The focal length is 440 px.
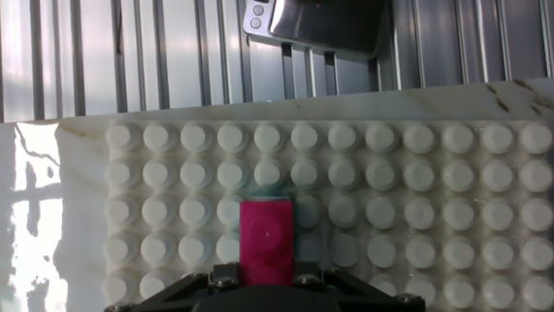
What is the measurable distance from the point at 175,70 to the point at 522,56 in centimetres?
32.8

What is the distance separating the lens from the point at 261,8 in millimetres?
406

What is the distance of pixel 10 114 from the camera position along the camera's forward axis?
0.419 meters

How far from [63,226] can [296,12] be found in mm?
294

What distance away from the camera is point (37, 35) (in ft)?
1.384

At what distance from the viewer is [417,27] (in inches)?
16.40

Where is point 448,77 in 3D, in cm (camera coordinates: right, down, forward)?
(16.1, -7.4, 41.4)

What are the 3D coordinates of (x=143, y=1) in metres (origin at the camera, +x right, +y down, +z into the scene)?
(-0.129, -0.149, 0.421)

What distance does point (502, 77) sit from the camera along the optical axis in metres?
0.412

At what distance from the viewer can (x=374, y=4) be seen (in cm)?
40.1

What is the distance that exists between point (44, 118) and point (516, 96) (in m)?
0.444

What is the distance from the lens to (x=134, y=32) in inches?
16.55

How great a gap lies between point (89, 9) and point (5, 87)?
0.111 meters

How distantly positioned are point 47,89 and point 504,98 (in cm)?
43.0

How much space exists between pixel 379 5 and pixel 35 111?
339 millimetres

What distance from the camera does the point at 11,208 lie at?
0.413 meters

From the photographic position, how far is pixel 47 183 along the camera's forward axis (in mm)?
413

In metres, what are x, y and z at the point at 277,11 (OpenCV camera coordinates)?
(0.000, -0.134, 0.403)
